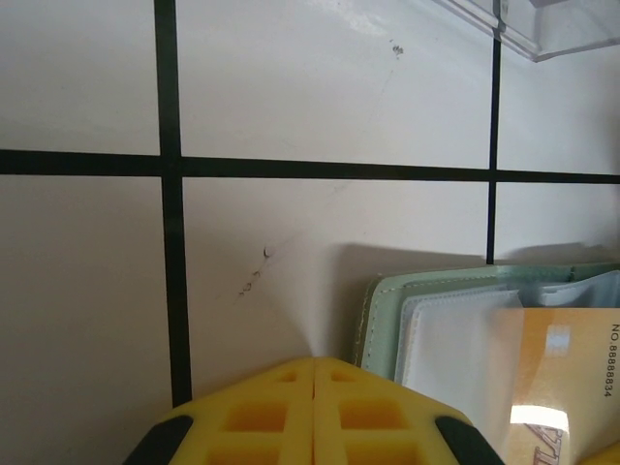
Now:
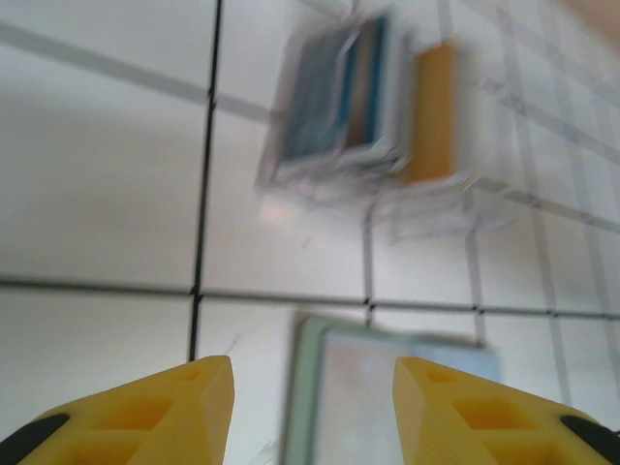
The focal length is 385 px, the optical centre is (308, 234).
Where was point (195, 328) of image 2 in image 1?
[176, 242]
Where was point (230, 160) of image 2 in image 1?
out of view
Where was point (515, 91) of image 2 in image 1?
out of view
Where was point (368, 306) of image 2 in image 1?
[490, 182]
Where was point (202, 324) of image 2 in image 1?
[193, 231]
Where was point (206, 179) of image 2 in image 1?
out of view
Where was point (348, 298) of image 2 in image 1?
[462, 166]
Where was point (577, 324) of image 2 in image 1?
out of view
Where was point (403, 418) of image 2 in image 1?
on the gripper
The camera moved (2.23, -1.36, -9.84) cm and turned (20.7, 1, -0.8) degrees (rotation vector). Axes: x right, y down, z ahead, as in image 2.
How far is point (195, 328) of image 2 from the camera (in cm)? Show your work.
In image 1: (176, 242)
Lens distortion: small
Corrected for the turn = (176, 242) rotated by (-20.7, -1, 0.8) degrees = (157, 387)
Shift in y = 387 - 328 = 59 px
Pixels from centre = 387 - 234 = 153 px
Depth = (focal length · move down - pixels from centre · move ahead) / shift = (385 · (-1.36) - 153 · (-9.84)) / 59 = (-523.6 - (-1505.52)) / 59 = 981.92 / 59 = 16.6 cm
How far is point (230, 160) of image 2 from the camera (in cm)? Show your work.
In image 1: out of view, so can't triangulate
Depth by eye ≈ 19.5 cm
